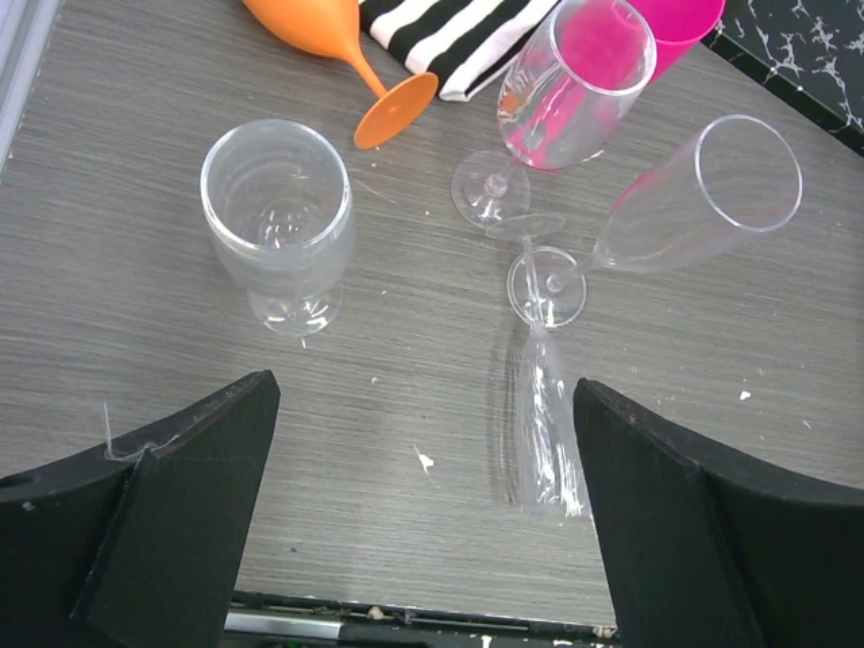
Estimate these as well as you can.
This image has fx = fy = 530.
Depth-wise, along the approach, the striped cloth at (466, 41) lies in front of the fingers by 371 millimeters.
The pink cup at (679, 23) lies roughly 300 millimeters from the fingertips.
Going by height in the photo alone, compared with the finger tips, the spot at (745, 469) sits lower.
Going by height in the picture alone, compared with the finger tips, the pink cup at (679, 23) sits higher.
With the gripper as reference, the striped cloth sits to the right.
